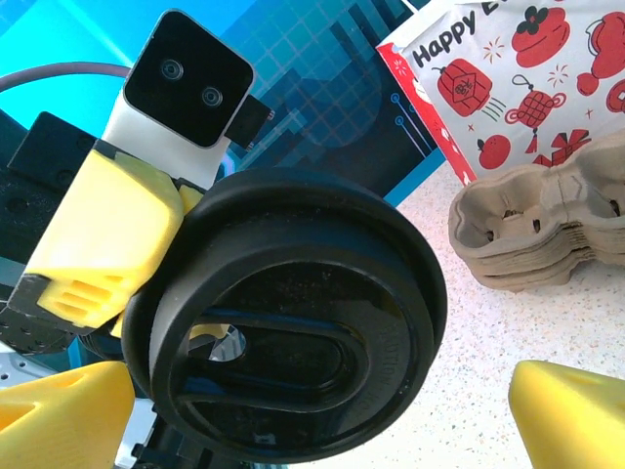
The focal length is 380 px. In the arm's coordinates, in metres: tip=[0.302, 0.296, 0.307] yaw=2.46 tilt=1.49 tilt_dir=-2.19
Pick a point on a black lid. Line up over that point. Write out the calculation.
Black lid: at (294, 323)
Where the gripper would land: (319, 380)
Gap right in the image ≈ 0.007 m (measured in the arm's xy plane; from this camera angle, the point appears left of the landing spot)
Gap up in the image ≈ -0.001 m
Image right, in the arm's axes = (cos(yaw), sin(yaw)) = (cos(2.46), sin(2.46)) = (-0.777, 0.630)
Image up, in the arm's axes = (-sin(yaw), cos(yaw)) = (-0.630, -0.777)
Move = gap right * image right + gap up * image up = 0.007 * (-0.777, 0.630) + (-0.001) * (-0.630, -0.777) = (-0.005, 0.005) m
Target = tip + move = (0.302, 0.296) + (-0.005, 0.005) = (0.297, 0.301) m
Length of the move = sqrt((-0.005)^2 + 0.005^2) = 0.007 m
Lined up before the move (within 0.02 m)? 0.007 < 0.02, so yes
